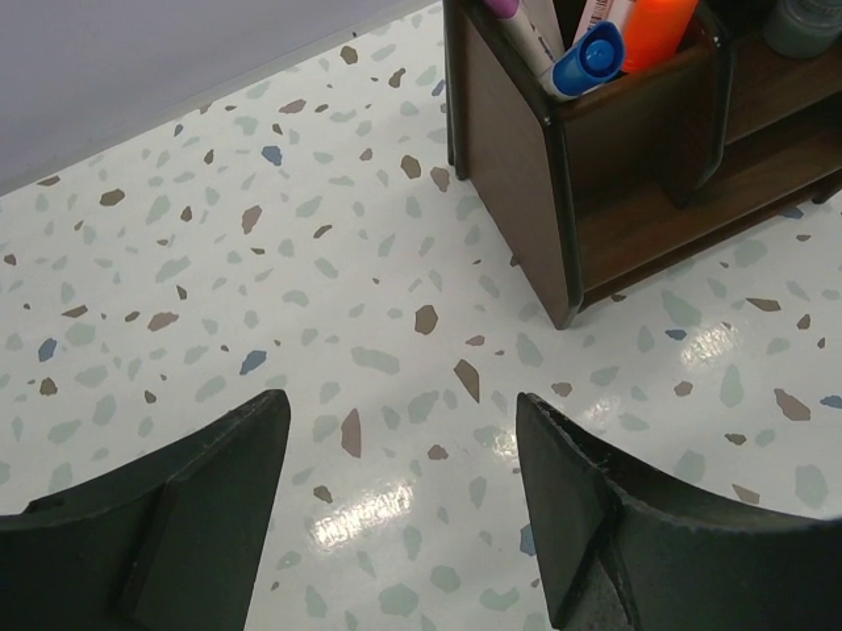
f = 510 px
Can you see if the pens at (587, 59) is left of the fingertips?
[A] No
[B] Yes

[A]

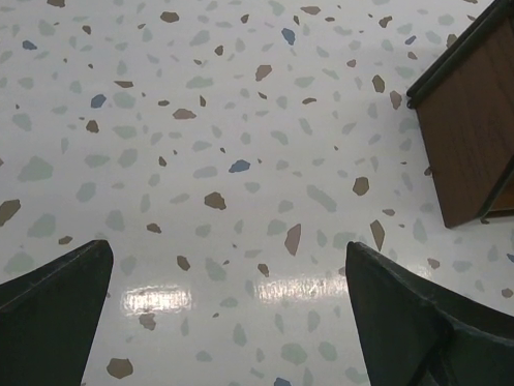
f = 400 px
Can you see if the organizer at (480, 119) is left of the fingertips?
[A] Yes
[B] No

[B]

